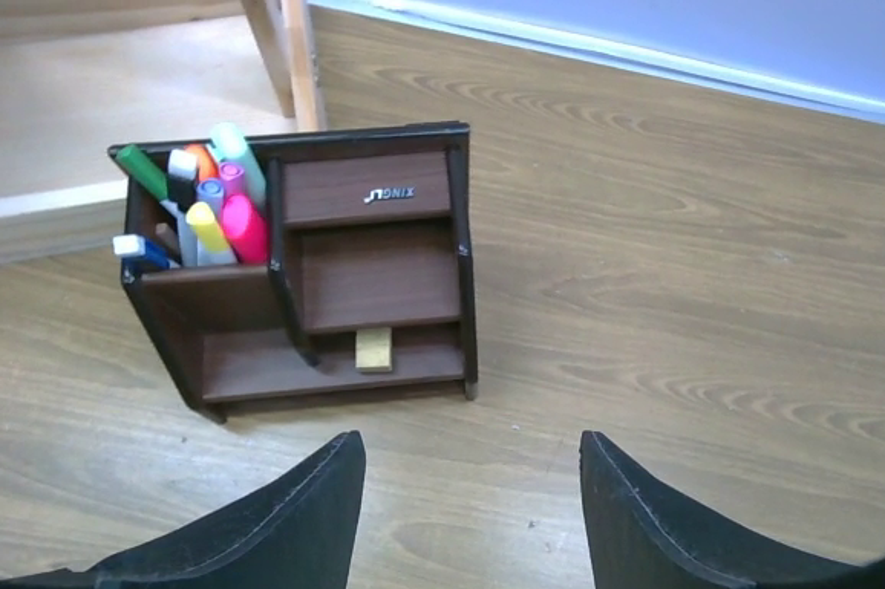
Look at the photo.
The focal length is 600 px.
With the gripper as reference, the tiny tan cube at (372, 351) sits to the left.
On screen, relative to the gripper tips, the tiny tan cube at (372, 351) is higher.
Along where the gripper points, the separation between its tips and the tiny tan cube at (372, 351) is 17.5 centimetres.
